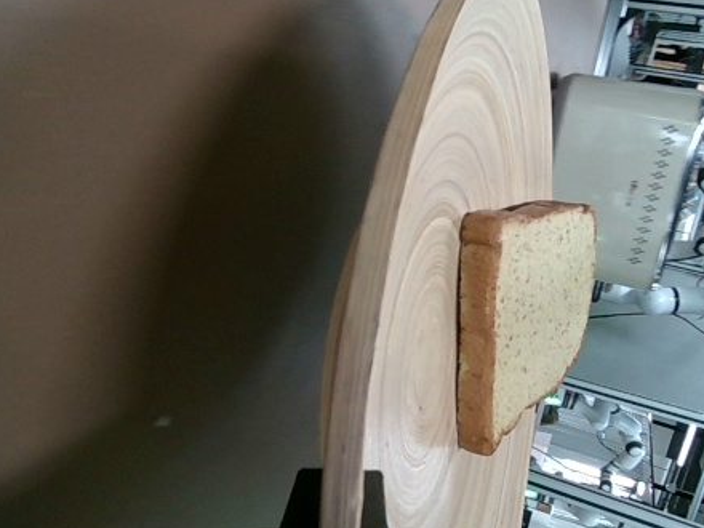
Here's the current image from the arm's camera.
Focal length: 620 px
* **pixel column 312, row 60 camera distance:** 21.5 cm
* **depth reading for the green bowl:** No green bowl in view
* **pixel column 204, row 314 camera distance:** 18.9 cm
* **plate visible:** YES
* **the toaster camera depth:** 68.6 cm
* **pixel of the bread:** column 520, row 312
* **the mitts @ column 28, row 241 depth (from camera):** Mitts not visible
